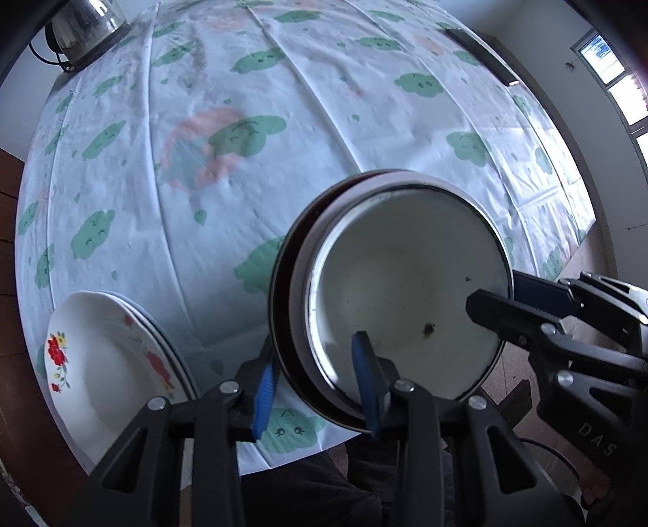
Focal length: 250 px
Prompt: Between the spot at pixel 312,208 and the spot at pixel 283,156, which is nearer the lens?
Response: spot at pixel 312,208

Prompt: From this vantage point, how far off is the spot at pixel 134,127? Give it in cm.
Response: 17.7

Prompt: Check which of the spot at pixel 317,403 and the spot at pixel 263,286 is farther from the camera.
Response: spot at pixel 263,286

